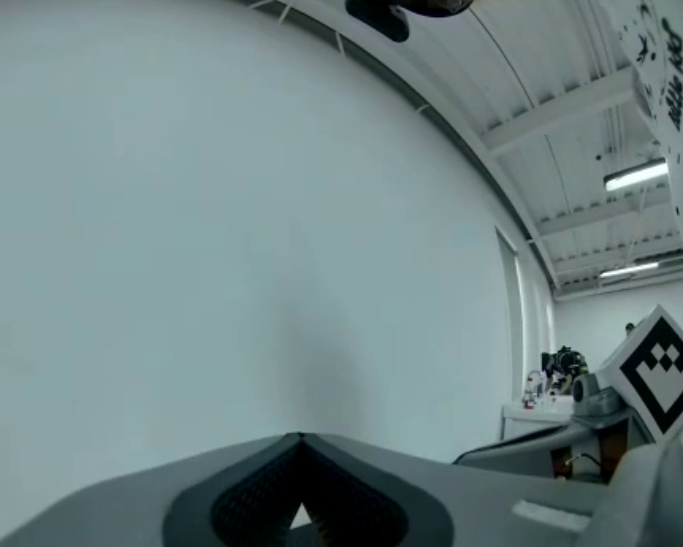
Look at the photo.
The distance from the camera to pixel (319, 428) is 49.2cm.
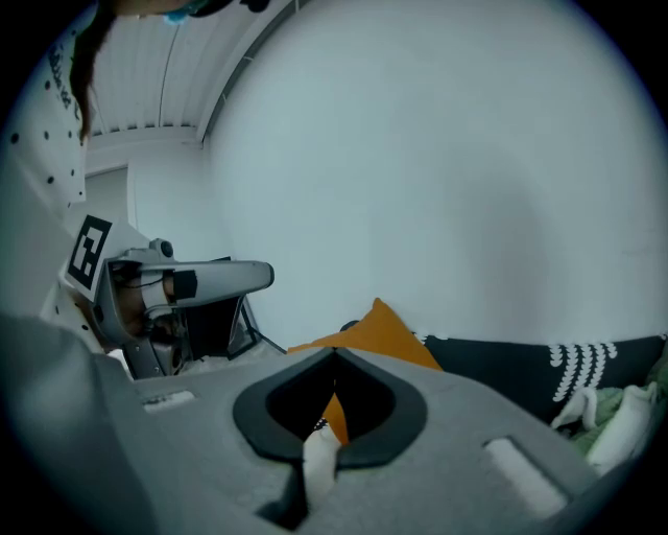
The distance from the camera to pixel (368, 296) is 57.6cm.
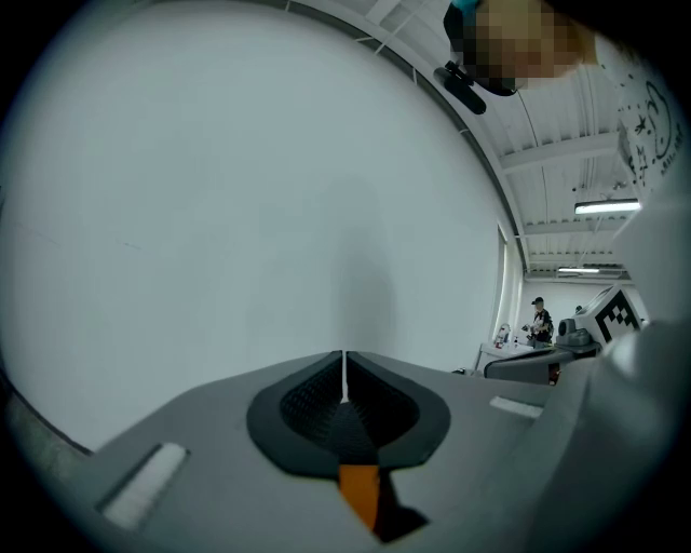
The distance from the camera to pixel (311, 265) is 43.5cm.
